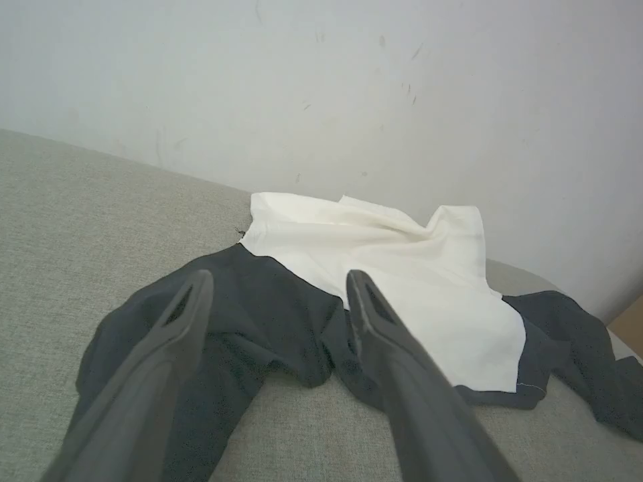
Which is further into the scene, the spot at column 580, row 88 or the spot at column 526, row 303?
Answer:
spot at column 580, row 88
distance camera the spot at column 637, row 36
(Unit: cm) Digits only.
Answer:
60.0
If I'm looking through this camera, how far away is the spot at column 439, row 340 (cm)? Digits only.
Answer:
30.1
